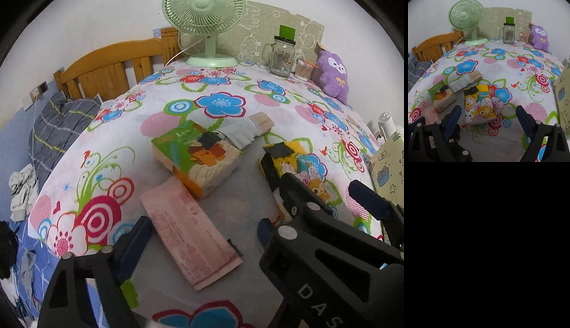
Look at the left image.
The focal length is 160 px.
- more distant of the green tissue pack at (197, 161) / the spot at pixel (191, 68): The spot at pixel (191, 68)
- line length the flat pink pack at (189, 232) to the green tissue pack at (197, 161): 0.055m
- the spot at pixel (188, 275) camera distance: 0.090m
